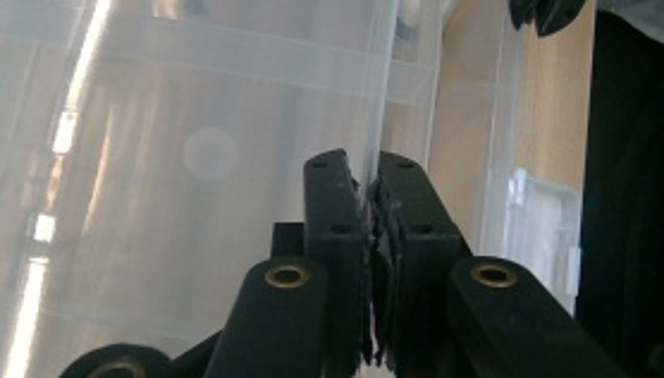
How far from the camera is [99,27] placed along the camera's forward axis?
0.224 m

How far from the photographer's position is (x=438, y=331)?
86 mm

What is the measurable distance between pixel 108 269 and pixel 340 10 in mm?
151

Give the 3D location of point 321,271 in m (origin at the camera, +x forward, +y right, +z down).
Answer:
(0.079, -0.002, 0.013)

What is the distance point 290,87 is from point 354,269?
15.7cm

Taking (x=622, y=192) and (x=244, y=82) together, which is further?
(x=622, y=192)

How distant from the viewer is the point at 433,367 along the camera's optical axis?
87 mm

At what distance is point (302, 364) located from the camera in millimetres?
59

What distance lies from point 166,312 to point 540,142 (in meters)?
0.220

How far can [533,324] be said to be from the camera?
0.067 m

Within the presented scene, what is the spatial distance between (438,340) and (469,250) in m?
0.016

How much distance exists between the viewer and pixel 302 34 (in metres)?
0.235

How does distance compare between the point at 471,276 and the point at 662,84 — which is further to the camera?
the point at 662,84

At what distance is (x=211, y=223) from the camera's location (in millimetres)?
215

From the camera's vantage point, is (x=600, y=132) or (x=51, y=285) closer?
(x=51, y=285)

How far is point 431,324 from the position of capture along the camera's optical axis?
86 mm

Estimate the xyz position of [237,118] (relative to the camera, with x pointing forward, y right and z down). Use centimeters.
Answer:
(22.5, -4.1, -3.0)
